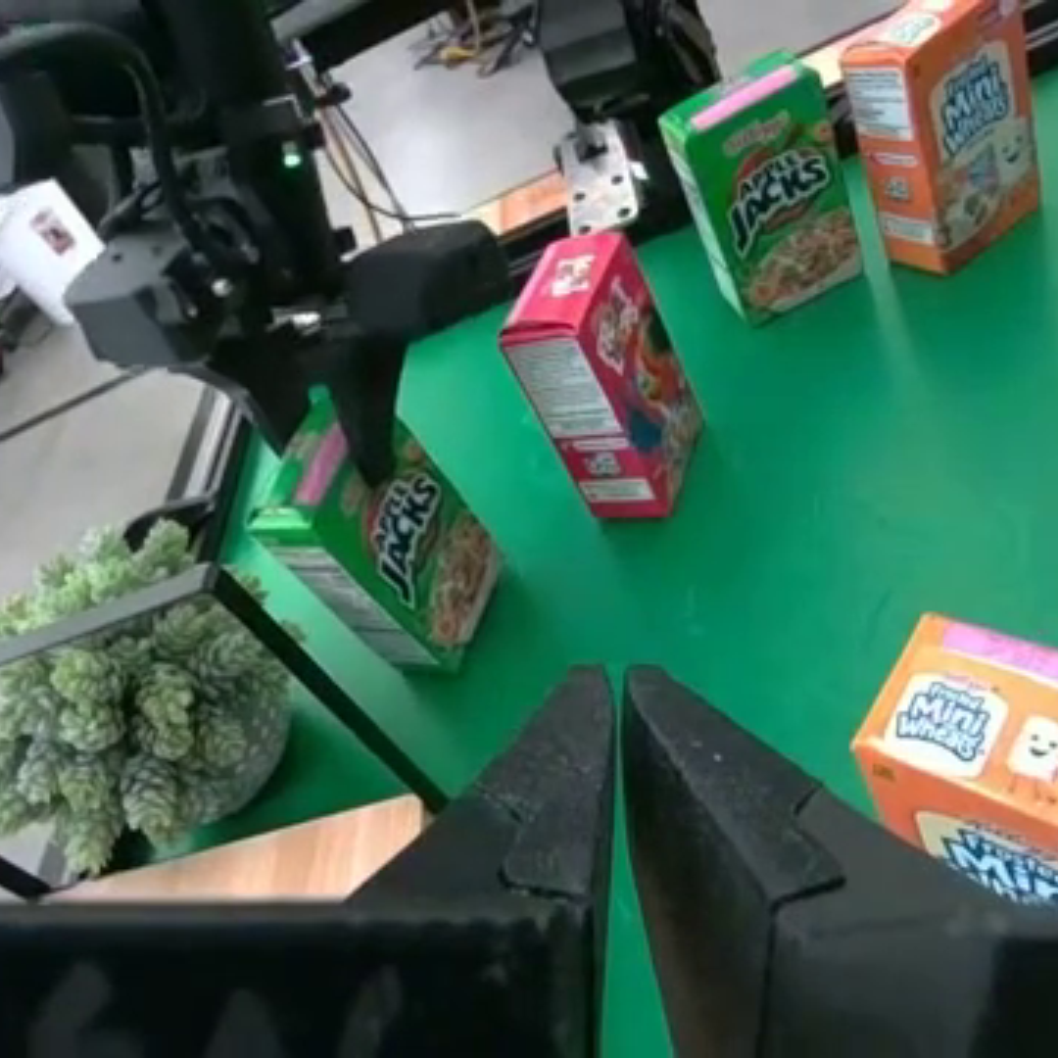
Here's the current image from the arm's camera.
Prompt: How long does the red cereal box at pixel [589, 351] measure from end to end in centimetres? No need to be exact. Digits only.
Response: 13

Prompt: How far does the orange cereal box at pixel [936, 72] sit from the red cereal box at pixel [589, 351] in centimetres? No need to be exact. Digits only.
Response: 21

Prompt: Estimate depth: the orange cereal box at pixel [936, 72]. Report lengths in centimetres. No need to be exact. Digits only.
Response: 43

